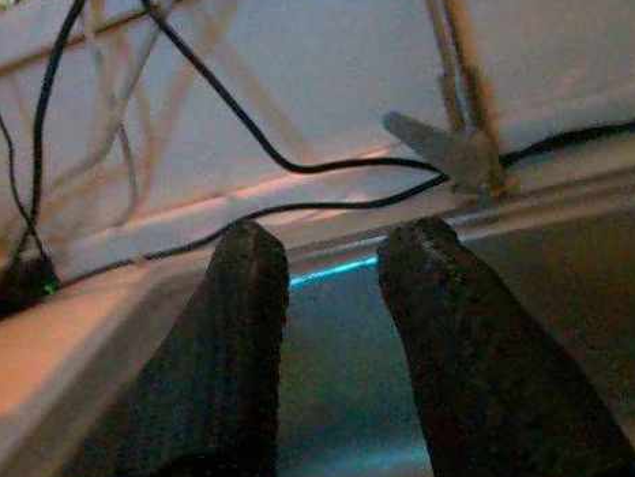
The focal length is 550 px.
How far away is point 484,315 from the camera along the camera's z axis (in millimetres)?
72

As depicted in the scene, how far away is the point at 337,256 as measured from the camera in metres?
0.375

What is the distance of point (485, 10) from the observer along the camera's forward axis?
37.2 cm

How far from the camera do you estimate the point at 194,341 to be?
0.228 ft

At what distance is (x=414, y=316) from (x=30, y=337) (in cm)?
42.7

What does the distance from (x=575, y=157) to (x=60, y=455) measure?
0.365m

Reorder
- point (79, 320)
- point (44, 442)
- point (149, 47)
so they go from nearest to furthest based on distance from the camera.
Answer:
point (44, 442) → point (149, 47) → point (79, 320)

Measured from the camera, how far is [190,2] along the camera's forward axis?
39.7cm

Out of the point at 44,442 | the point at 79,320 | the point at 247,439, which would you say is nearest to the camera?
the point at 247,439

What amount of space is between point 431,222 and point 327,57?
12.71 inches

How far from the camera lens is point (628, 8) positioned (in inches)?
14.20

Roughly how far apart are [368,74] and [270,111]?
8.2 cm

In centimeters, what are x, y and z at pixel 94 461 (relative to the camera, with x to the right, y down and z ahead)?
(-11.9, 11.9, 29.5)

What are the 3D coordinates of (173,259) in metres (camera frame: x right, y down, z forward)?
(-0.126, 0.018, 0.472)

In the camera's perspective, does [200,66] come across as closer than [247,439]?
No

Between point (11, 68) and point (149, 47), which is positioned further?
point (11, 68)

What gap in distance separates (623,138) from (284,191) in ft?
0.826

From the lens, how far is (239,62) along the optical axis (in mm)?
408

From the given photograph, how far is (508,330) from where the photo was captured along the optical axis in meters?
0.070

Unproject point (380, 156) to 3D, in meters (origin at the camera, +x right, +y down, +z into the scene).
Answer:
(0.048, -0.063, 0.414)

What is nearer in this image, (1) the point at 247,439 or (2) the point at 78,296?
(1) the point at 247,439

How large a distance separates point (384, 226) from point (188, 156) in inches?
7.18

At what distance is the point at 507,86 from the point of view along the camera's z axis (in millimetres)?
395
